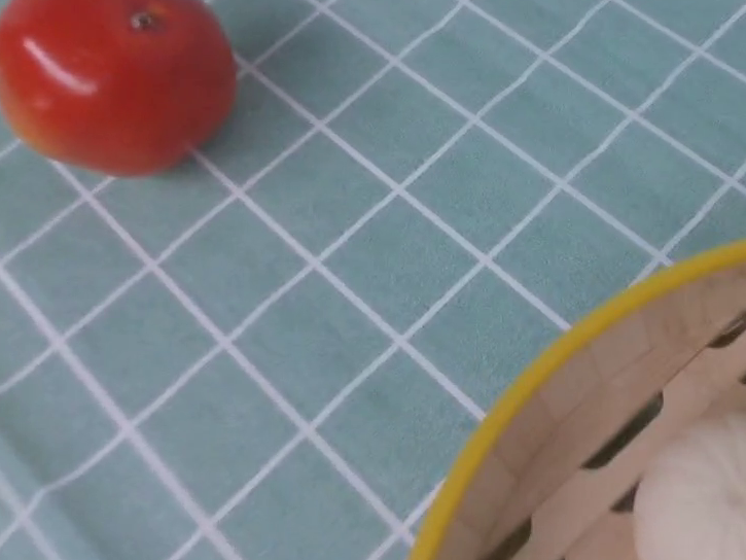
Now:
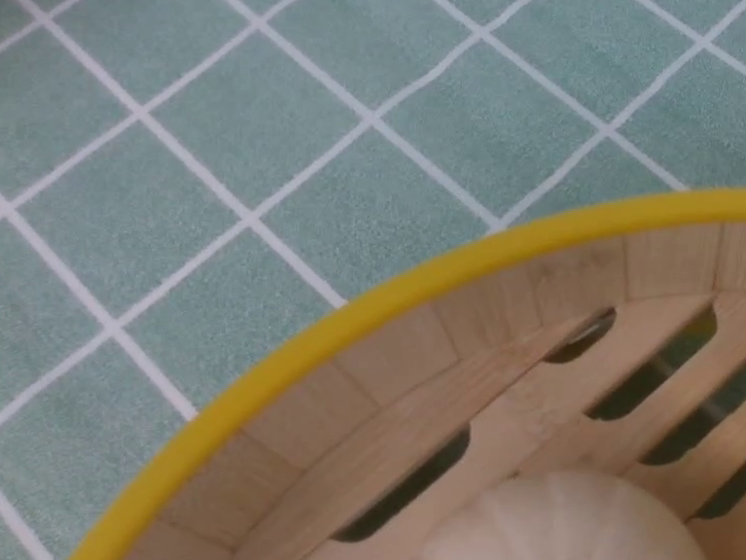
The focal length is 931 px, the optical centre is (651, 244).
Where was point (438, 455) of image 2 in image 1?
[642, 412]
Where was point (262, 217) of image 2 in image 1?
[494, 259]
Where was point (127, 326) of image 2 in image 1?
[409, 339]
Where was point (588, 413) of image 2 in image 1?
[741, 380]
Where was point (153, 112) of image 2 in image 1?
[408, 188]
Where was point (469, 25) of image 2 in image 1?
[624, 110]
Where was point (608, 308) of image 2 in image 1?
out of view
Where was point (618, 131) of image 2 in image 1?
[740, 181]
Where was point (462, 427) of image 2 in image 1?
[657, 393]
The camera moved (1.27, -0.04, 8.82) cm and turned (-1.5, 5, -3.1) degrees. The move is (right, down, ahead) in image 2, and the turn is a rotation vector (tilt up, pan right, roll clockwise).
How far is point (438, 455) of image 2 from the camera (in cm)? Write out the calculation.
In image 1: (642, 412)
Lens distortion: small
With the camera's turn undone = (642, 412) rotated by (1.5, -5, 3.1) degrees = (552, 385)
Disparity in x = 552 - 438 = 114 px
Pixels from centre = 552 - 651 = -99 px
Depth = (focal length * move right - pixels from centre * move ahead) / disparity = (931 * 1.27 - (-99) * 8.82) / 114 = (1182.37 - (-873.18)) / 114 = 2055.55 / 114 = 18.0 cm
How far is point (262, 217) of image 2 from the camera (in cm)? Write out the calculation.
In image 1: (494, 259)
Lens distortion: small
With the camera's turn undone = (494, 259) rotated by (1.5, -5, 3.1) degrees = (409, 224)
Disparity in x = 409 - 262 = 147 px
Pixels from centre = 409 - 651 = -242 px
Depth = (focal length * move right - pixels from centre * move ahead) / disparity = (931 * 1.27 - (-242) * 8.82) / 147 = (1182.37 - (-2134.44)) / 147 = 3316.81 / 147 = 22.6 cm
